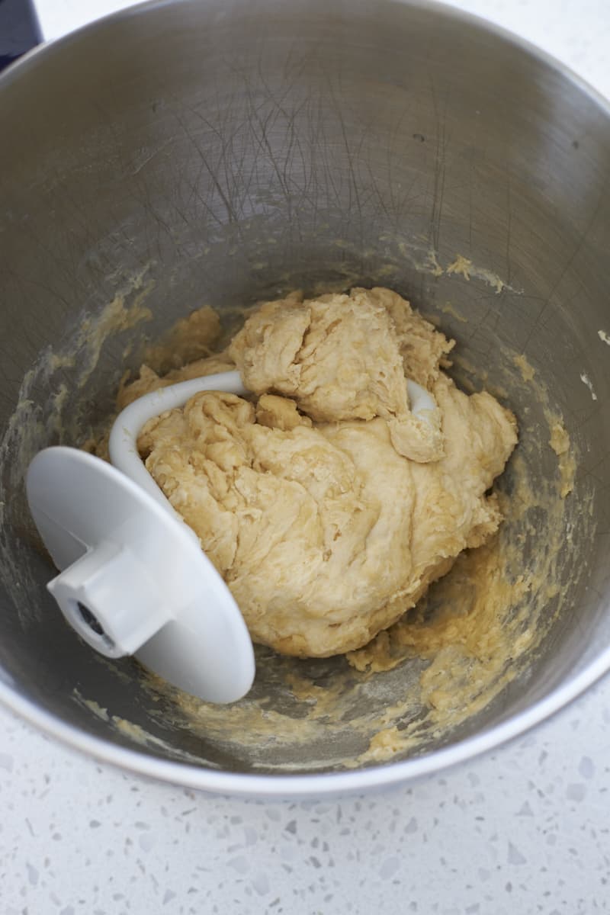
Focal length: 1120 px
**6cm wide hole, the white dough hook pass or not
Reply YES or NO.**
NO

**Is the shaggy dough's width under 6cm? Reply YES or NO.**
NO

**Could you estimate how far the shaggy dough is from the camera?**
42.5cm

